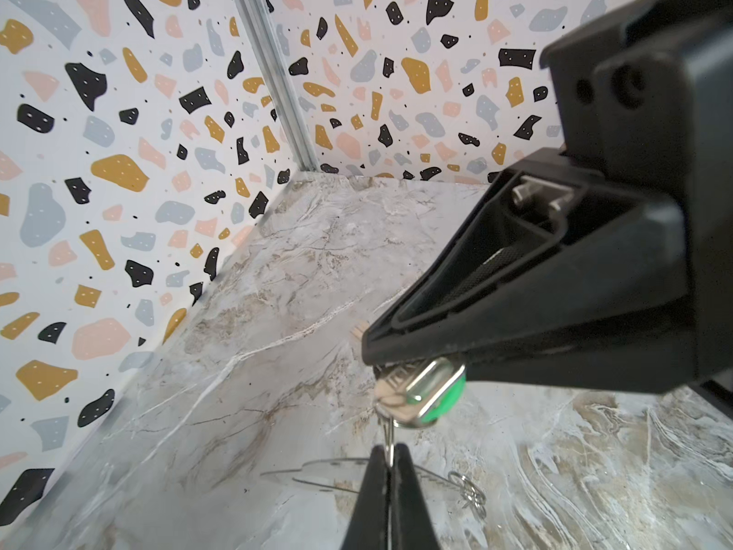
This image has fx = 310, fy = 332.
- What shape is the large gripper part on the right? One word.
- Tapered
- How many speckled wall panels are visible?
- There are two speckled wall panels.
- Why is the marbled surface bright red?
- It isn't red; it's grey and white.
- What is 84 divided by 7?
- 84 divided by 7 is 12.
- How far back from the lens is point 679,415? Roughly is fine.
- Roughly 28 cm from the viewpoint.
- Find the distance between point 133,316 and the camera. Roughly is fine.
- About 46 cm.
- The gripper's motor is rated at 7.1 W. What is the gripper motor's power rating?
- 7.1 W
